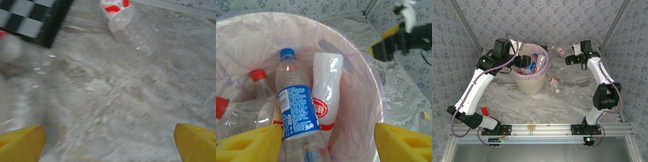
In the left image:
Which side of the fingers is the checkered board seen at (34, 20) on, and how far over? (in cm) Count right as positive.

-16.2

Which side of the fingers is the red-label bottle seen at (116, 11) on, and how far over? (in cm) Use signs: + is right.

1.6

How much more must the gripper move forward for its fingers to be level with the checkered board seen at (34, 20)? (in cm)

24.5

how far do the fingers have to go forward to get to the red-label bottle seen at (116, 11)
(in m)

0.221

